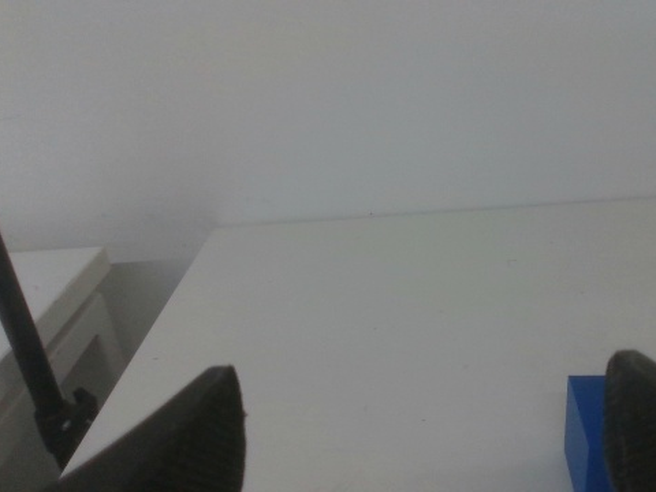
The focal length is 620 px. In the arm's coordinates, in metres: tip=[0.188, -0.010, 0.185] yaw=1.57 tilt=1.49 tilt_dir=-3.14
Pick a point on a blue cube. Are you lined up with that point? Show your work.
Blue cube: pixel (585, 453)
Spot straight below the gripper: below the image
Error right in the image ≈ 0.072 m
Error up in the image ≈ 0.124 m
Image right, in the arm's axes = (cos(yaw), sin(yaw)) = (cos(1.57), sin(1.57)) = (0.001, 1.000)
Image up, in the arm's axes = (-sin(yaw), cos(yaw)) = (-1.000, 0.001)
Move = error right × image right + error up × image up = 0.072 × (0.001, 1.000) + 0.124 × (-1.000, 0.001) = (-0.124, 0.072) m
Target = tip + move = (0.188, -0.010) + (-0.124, 0.072) = (0.064, 0.062) m
Distance to move = √((-0.124)² + 0.072²) = 0.143 m
Lined up (within 0.02 m)? 0.143 ≥ 0.02, so no
